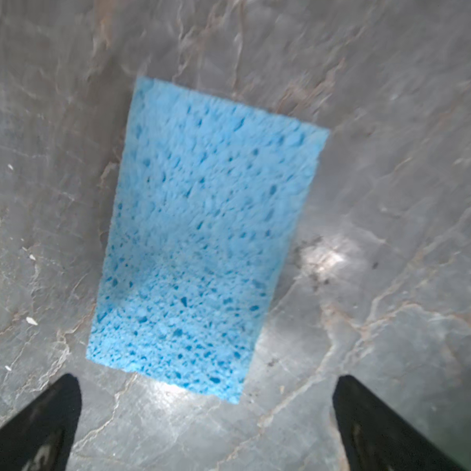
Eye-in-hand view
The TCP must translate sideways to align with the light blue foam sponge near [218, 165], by 0.2 inches to the right.
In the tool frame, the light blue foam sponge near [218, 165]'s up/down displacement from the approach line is 2.5 inches up.
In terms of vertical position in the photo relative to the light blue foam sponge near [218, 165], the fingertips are further down.
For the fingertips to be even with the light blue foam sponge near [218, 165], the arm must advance 1.7 inches.
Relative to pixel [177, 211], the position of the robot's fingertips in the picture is lower.
